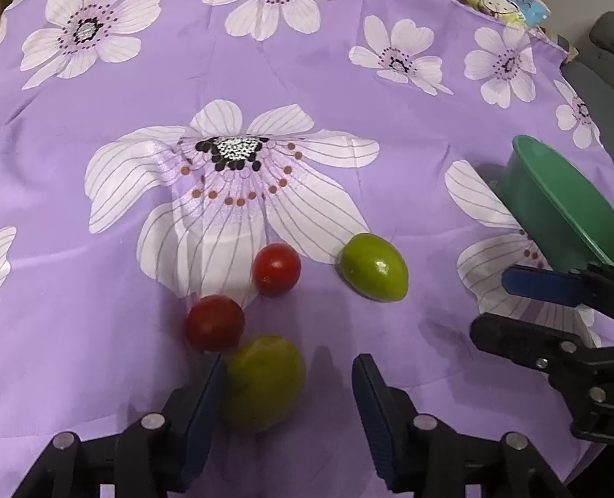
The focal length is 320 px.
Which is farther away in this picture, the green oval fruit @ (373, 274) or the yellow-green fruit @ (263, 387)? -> The green oval fruit.
